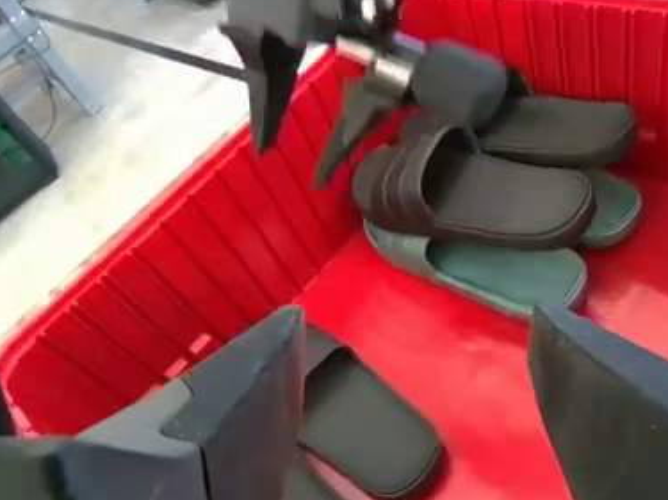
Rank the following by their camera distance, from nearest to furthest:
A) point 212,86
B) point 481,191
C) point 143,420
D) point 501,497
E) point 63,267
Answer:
1. point 143,420
2. point 501,497
3. point 481,191
4. point 63,267
5. point 212,86

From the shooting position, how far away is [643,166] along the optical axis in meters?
0.553

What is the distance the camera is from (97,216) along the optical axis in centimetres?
242.1

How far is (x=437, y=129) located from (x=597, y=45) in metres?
0.159

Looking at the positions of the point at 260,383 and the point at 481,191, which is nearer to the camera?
the point at 260,383

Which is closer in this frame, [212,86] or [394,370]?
[394,370]

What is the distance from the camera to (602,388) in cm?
7.7

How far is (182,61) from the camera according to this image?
303.2 centimetres

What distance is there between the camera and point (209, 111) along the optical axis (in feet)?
8.637

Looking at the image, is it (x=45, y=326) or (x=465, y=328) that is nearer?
(x=45, y=326)

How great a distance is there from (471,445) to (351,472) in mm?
101

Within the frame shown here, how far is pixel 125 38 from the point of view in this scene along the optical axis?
3.480 meters

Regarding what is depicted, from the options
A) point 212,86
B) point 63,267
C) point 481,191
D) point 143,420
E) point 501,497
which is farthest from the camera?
point 212,86

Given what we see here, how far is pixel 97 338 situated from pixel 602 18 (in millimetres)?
502

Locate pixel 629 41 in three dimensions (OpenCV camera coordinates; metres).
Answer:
(0.251, -0.177, 0.469)

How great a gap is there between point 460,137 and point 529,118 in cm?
7.5

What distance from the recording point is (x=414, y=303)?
0.582 m

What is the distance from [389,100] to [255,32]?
7.5cm

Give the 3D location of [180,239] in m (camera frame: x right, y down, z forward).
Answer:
(-0.131, -0.010, 0.506)

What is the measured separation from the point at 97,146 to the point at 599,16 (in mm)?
2692

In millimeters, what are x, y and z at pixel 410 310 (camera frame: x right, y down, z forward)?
(78, 60, 579)

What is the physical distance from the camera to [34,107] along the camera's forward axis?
3058 mm

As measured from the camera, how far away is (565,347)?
8.7 cm
